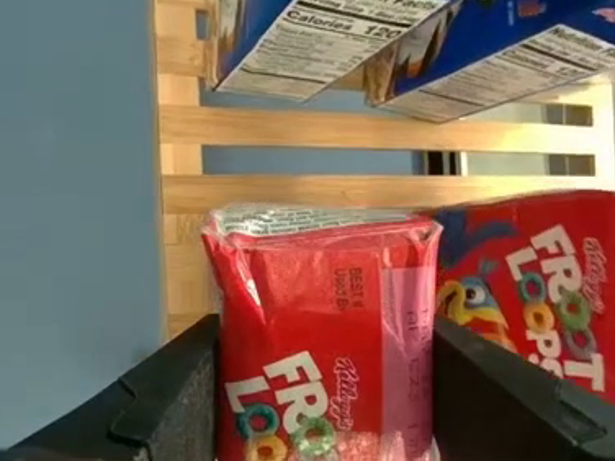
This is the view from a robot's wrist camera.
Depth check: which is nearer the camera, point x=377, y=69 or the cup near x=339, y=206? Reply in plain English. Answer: I can't find the cup in this picture.
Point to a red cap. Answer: I don't see any red cap in this image.
